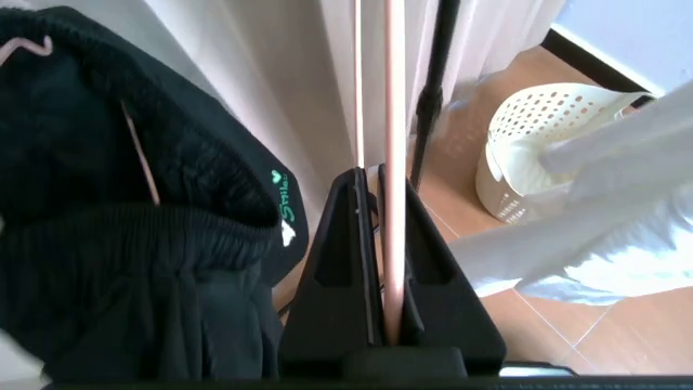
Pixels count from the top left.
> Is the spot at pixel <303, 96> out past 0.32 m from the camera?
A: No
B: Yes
B
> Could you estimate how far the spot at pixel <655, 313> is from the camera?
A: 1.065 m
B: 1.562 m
A
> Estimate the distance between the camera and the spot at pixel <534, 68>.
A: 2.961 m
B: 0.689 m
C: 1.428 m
C
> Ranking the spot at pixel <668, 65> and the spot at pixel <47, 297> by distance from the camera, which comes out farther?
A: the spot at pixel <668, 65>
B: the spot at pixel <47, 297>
A
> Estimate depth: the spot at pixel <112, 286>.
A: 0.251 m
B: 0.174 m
B
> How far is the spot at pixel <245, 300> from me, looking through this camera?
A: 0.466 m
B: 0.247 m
B
